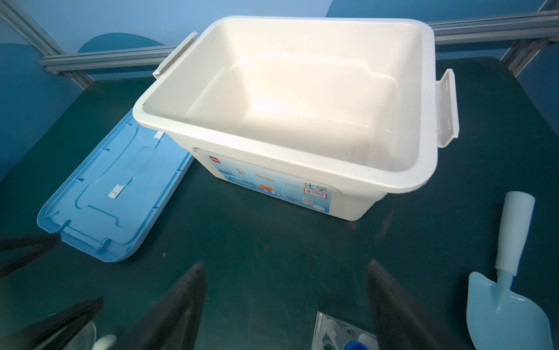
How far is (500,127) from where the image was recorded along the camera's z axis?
34.6 centimetres

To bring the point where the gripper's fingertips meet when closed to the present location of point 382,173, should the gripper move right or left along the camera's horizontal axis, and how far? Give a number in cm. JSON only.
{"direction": "right", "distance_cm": 7.9}

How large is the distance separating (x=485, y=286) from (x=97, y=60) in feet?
2.984

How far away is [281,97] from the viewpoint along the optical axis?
1.343ft

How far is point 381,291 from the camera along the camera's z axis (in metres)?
0.081

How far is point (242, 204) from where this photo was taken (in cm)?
34.3

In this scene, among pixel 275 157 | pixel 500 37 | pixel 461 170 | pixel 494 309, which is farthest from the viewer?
pixel 500 37

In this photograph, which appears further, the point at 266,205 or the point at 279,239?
the point at 266,205

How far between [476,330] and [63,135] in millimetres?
880

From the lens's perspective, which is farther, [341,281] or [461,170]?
[461,170]

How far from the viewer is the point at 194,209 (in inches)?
13.83

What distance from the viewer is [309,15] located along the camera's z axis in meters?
0.427

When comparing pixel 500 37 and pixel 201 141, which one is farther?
pixel 500 37

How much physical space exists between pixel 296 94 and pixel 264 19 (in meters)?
0.131

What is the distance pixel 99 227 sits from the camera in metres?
0.352

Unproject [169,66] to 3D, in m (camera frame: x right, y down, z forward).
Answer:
(-0.158, -0.124, 0.276)

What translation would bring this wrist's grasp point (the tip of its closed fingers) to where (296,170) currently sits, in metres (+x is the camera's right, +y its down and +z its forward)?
(0.016, -0.041, 0.101)

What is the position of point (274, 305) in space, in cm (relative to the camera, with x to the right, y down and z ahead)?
(-0.9, 18.1, 26.1)

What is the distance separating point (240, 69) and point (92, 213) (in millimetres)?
380

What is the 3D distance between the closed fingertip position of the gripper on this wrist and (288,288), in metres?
0.208

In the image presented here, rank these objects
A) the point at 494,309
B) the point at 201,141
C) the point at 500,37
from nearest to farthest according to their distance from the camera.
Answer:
the point at 201,141 → the point at 494,309 → the point at 500,37

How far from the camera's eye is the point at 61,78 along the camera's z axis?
1.962 ft

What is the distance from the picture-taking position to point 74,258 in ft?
1.107

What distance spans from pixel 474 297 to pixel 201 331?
336mm

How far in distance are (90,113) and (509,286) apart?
0.909m

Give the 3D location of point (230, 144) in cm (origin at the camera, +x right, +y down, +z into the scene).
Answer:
(-4.9, -1.4, 18.7)

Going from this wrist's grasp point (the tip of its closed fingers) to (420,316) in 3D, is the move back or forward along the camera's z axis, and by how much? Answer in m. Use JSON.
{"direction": "back", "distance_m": 0.032}
